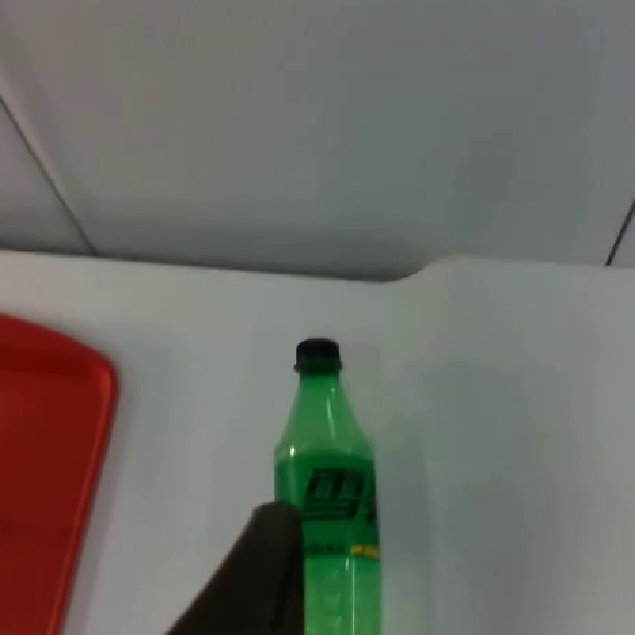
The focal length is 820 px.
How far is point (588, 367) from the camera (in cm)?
56.5
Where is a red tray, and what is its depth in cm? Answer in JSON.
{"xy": [8, 400], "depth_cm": 58.1}
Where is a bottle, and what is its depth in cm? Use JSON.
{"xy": [322, 457], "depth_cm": 48.5}
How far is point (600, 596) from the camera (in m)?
0.495
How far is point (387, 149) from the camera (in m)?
0.499
